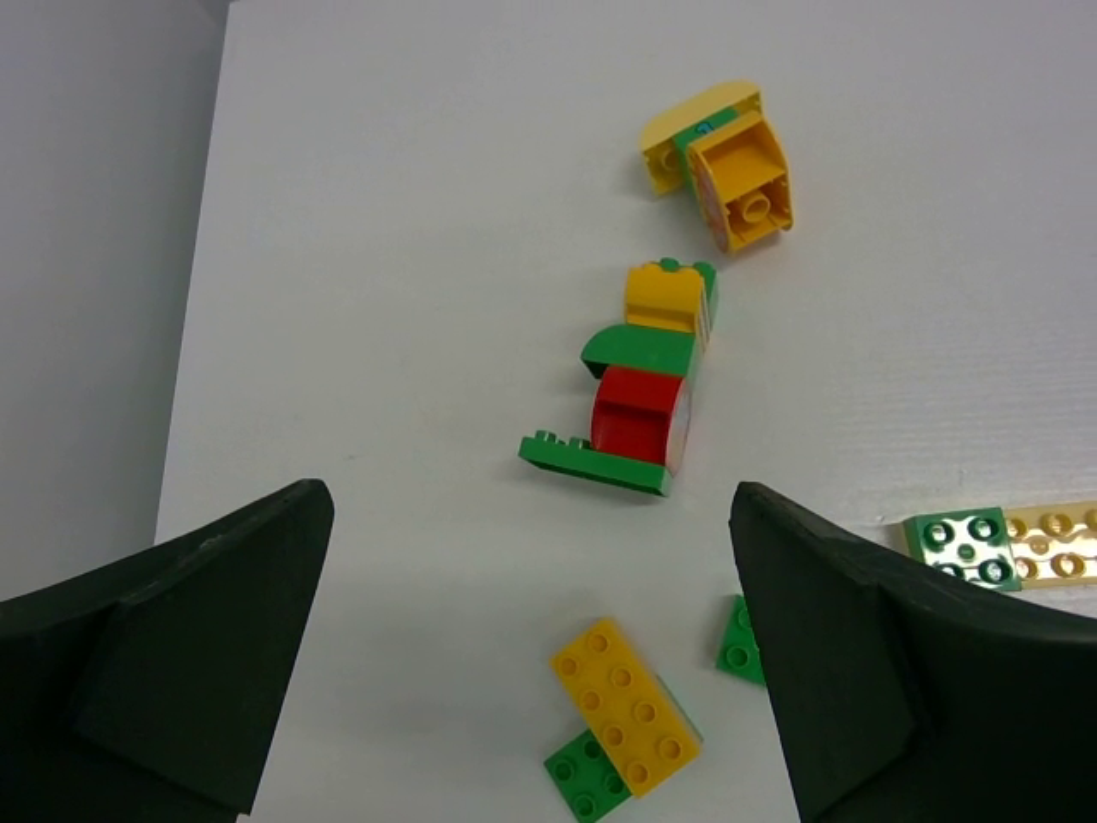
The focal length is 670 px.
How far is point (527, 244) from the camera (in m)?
0.371
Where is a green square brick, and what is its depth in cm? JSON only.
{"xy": [965, 544], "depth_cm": 25.3}
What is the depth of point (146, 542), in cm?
45.7
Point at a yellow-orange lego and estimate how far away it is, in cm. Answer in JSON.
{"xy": [645, 736], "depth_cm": 26.6}
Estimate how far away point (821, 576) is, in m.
0.099
